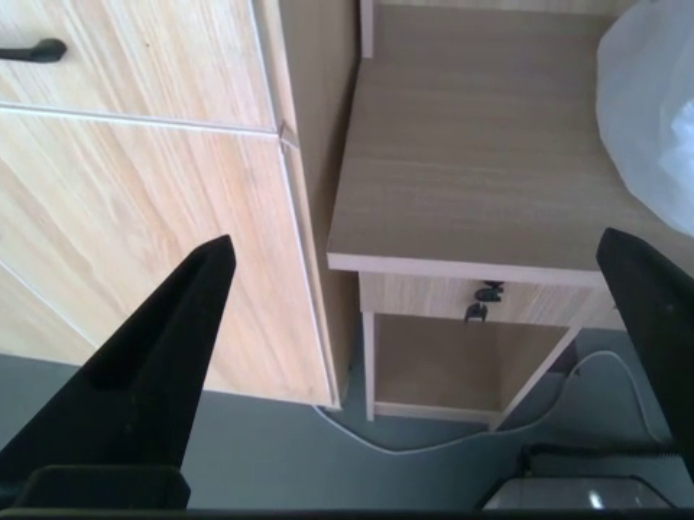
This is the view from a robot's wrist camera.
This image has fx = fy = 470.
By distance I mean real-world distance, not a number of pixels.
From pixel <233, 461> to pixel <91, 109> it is eighty-five centimetres.
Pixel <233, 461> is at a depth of one hundred six centimetres.
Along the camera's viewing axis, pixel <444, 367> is one hundred three centimetres out.
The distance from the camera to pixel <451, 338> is one hundred seven centimetres.
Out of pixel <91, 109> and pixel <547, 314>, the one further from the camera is pixel <547, 314>.
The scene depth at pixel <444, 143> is fifty-seven centimetres.
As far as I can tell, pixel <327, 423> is one hundred ten centimetres from the camera.
